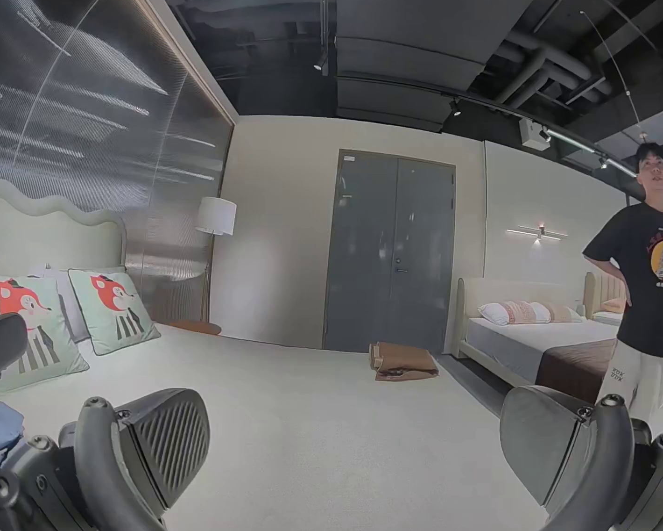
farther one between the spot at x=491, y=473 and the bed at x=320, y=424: bed at x=320, y=424
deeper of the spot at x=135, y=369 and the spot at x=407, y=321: spot at x=407, y=321
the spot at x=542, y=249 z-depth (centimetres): 284
